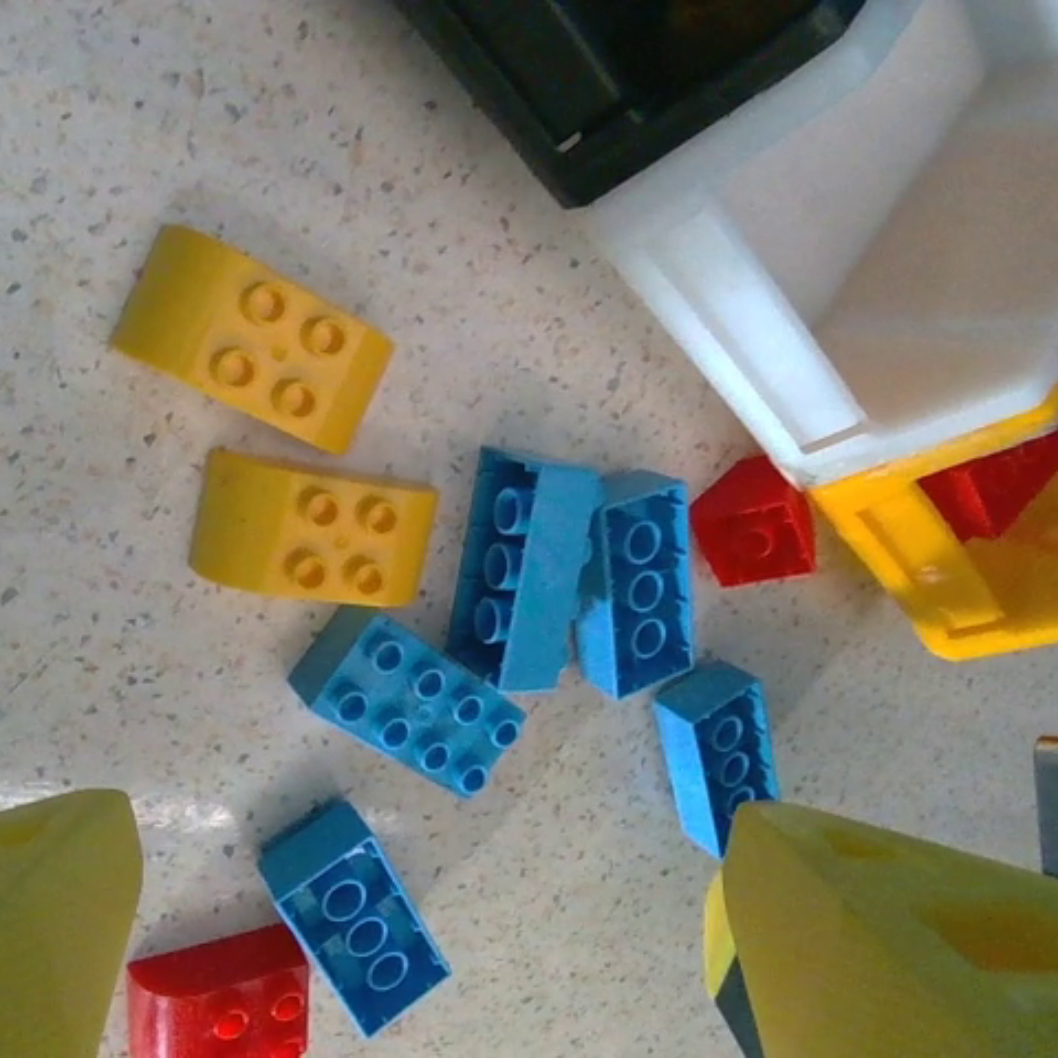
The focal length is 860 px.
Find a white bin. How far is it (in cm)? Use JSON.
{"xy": [882, 245], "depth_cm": 29.8}
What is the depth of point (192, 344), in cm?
18.8
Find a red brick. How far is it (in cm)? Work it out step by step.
Location: (223, 1003)
Opposite edges: (128, 990), (309, 990)
Size in pixels = 309 - 128 = 181 px
True size ~ 4.9 cm
Depth = focal length * true size / size in pixels = 860 * 4.9 / 181 = 23.3 cm
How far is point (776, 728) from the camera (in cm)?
33.9
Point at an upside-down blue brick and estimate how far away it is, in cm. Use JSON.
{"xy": [355, 913], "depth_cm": 24.4}
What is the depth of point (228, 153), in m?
0.199
